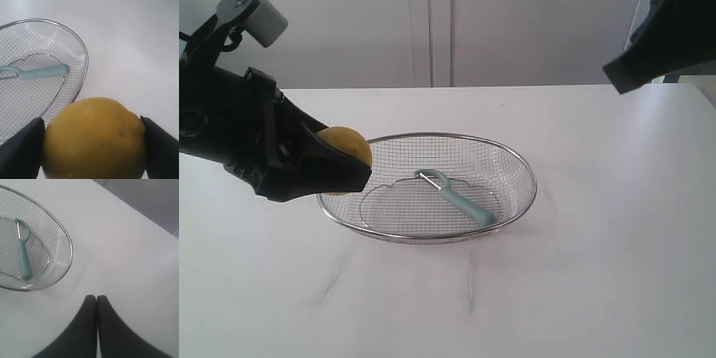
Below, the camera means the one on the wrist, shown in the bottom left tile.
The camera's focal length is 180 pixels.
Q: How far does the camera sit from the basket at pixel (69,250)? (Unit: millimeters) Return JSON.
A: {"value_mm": 428}
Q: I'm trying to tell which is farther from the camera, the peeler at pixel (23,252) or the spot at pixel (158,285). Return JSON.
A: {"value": "spot at pixel (158,285)"}
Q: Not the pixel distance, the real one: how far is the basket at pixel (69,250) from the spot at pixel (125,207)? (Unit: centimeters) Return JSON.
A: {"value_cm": 31.7}
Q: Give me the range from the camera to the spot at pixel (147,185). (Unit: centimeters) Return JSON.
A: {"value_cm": 99.2}
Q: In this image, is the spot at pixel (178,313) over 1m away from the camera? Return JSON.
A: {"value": false}
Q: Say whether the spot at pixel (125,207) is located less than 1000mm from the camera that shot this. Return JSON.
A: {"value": true}
